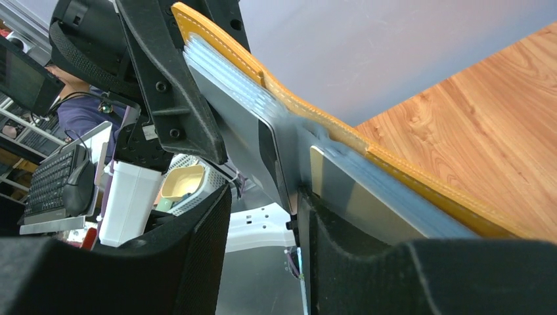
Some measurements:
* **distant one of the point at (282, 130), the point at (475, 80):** The point at (475, 80).
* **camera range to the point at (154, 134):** 27 centimeters.
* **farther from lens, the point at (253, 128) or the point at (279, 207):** The point at (279, 207).
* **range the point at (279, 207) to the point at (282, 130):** 35 centimeters.
